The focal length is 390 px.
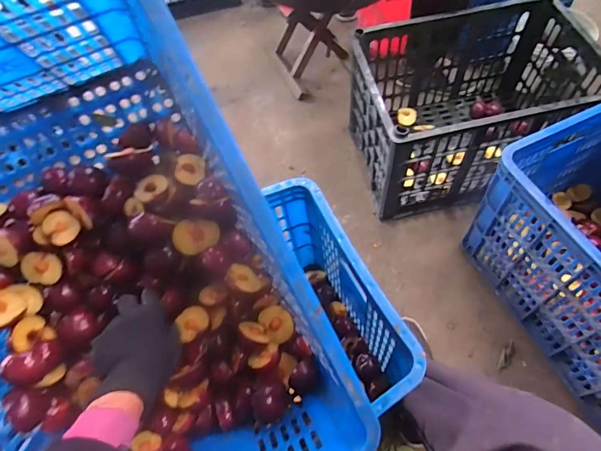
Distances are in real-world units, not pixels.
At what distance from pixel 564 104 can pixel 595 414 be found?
0.587m

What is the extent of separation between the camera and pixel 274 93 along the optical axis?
1.201m

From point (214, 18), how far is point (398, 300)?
1231 mm

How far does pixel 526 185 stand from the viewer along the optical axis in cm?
61.1

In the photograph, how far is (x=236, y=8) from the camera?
1474 millimetres

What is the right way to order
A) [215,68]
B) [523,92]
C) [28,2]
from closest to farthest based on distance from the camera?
[28,2] → [523,92] → [215,68]

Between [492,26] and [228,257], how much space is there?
2.828 ft

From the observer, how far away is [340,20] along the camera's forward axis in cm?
133.8

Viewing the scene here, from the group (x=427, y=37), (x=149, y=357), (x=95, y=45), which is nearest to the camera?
(x=149, y=357)

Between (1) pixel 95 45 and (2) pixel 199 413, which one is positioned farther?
(2) pixel 199 413

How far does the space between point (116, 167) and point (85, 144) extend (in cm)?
9.1

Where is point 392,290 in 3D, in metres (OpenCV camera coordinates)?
(0.217, 0.152, 0.899)

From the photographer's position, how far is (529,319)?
0.772 m

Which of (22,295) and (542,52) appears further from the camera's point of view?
(542,52)

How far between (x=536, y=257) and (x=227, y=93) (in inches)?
38.56

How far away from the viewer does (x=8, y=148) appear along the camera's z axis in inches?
22.45

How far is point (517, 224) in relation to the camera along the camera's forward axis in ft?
2.257

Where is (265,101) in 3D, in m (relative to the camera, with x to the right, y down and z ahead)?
(-0.102, -0.370, 1.192)

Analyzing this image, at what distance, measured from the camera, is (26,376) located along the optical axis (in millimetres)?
473

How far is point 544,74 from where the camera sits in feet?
3.103

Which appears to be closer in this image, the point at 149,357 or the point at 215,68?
the point at 149,357

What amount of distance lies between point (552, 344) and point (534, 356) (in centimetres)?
4.3

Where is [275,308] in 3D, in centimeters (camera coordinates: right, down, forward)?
(-3.5, 12.2, 57.3)
